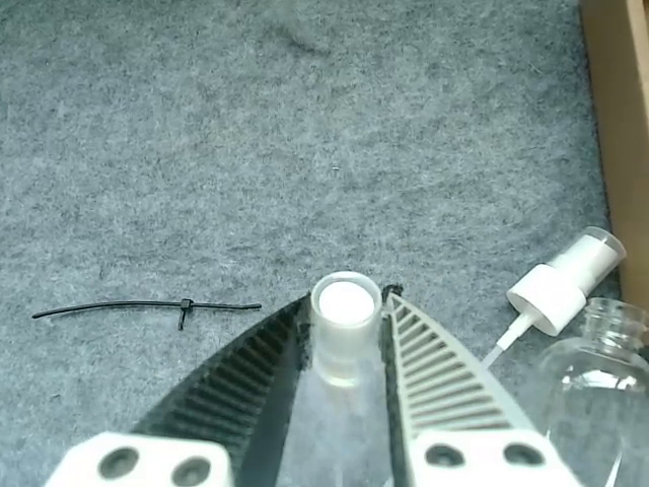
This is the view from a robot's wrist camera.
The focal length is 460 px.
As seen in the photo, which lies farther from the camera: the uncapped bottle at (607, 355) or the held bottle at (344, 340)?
For the uncapped bottle at (607, 355) versus the held bottle at (344, 340), the deeper object is the uncapped bottle.
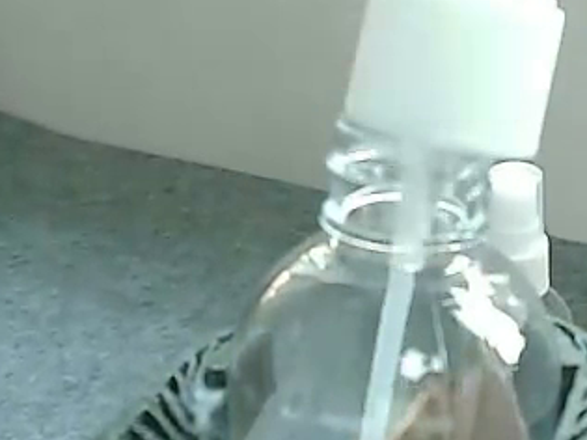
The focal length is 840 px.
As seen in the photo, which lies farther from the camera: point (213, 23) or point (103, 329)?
For point (213, 23) versus point (103, 329), the deeper object is point (213, 23).
